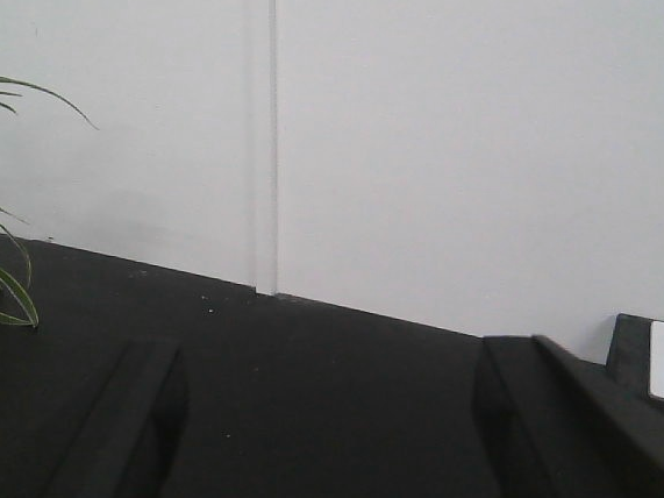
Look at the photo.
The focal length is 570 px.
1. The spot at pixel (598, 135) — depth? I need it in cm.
58.9 cm.
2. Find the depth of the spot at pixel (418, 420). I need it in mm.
Approximately 565 mm.
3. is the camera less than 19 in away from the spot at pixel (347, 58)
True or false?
False.
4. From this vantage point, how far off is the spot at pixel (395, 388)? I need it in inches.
The depth is 24.0 in.
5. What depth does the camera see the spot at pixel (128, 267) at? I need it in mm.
It's about 866 mm away.
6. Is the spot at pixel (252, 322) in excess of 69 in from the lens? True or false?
False.
